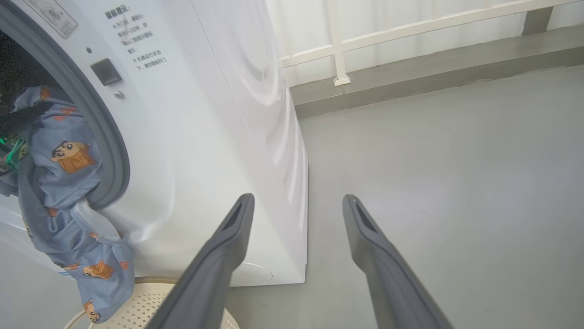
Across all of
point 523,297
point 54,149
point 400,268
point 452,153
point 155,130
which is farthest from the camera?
point 452,153

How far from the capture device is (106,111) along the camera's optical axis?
25.0 cm

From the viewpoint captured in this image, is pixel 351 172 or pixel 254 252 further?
pixel 351 172

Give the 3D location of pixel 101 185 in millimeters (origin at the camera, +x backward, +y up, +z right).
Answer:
(-334, -4, -286)

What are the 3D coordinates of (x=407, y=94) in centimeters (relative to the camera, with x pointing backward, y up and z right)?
(-94.7, 37.8, 49.8)

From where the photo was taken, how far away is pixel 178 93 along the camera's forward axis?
207 millimetres

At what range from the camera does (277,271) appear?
435mm

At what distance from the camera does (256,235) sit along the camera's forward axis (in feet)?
1.150

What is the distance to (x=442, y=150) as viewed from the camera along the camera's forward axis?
0.671m

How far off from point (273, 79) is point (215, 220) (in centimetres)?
31.3

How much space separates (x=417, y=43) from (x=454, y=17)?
172 millimetres

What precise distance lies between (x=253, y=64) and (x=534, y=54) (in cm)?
112.6

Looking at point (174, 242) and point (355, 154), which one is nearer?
point (174, 242)

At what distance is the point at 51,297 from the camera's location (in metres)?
0.666

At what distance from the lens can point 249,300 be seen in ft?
1.616

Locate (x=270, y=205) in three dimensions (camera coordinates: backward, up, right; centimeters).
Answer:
(-33.0, -3.3, -2.9)

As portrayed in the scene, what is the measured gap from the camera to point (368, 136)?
831 mm

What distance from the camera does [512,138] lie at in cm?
62.4

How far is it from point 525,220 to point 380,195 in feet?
0.997

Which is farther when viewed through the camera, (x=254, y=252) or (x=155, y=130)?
(x=254, y=252)

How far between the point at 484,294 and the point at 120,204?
64.1 cm

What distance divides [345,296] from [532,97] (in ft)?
3.072

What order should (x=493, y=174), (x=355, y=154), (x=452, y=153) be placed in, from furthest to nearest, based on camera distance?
(x=355, y=154)
(x=452, y=153)
(x=493, y=174)
